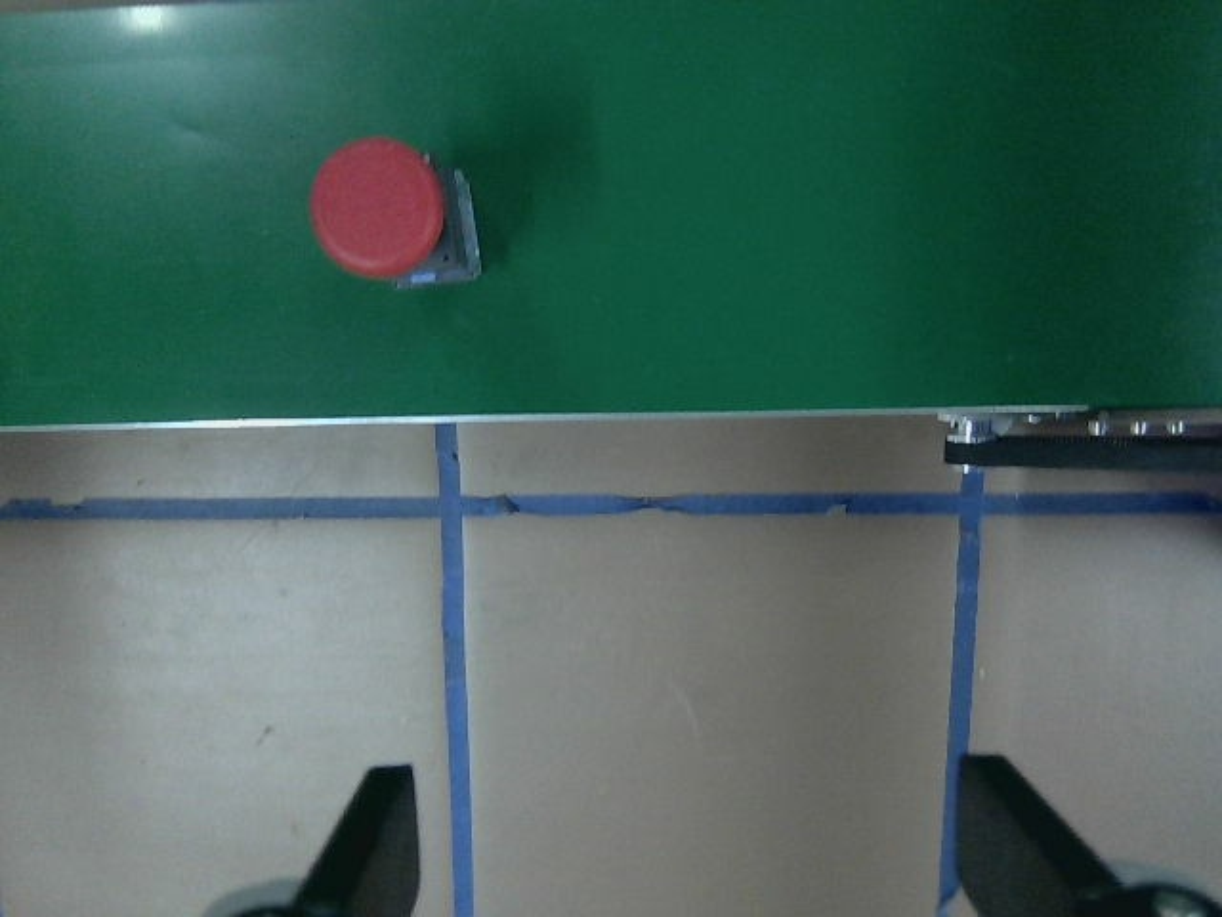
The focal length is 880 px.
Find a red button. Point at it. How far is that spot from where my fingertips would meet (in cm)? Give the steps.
Where the fingertips would meet: pixel (682, 784), depth ~ 16.0 cm
Red button: pixel (375, 199), depth ~ 25.9 cm
Forward = object depth - fingertip depth = 25.9 - 16.0 = 9.9 cm
Right of the fingertips ~ -8.3 cm
Down from the fingertips ~ -13.4 cm
Distance = sqrt(forward**2 + right**2 + down**2) = sqrt(9.9**2 + (-8.3)**2 + (-13.4)**2) = 18.6 cm
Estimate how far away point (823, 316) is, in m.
0.32
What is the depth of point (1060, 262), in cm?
31.0
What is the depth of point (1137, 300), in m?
0.31
